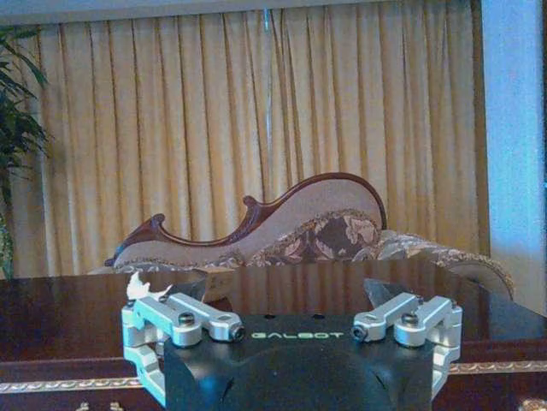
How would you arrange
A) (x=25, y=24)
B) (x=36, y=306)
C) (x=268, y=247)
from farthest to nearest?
(x=25, y=24) > (x=268, y=247) > (x=36, y=306)

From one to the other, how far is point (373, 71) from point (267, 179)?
113.9 centimetres

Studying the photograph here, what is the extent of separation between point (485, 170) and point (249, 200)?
1.804 m

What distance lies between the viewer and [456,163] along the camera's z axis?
252.5 cm

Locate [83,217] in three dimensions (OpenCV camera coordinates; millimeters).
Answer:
(-1436, 74, 2547)

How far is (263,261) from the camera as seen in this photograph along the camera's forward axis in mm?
1707

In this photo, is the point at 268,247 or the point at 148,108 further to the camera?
the point at 148,108

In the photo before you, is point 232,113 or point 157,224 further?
point 232,113

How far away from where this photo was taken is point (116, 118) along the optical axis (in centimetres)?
251.2

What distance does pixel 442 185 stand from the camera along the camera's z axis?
252.6 centimetres

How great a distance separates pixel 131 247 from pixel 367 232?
4.478 ft

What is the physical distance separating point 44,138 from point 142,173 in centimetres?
65.8

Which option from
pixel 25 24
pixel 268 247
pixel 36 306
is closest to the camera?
pixel 36 306

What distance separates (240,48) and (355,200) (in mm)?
1457

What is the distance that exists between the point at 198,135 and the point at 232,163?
12.89 inches

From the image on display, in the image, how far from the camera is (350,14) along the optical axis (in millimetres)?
2487

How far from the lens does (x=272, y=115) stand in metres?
2.483

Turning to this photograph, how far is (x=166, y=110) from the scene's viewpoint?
2.500 metres

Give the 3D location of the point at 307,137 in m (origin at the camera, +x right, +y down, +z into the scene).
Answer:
(0.278, -0.528, 2.524)

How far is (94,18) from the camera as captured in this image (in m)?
2.392

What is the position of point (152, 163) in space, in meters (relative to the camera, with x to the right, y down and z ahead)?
(-0.888, -0.328, 2.514)

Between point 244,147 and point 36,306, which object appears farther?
point 244,147

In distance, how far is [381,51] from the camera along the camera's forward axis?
2493mm
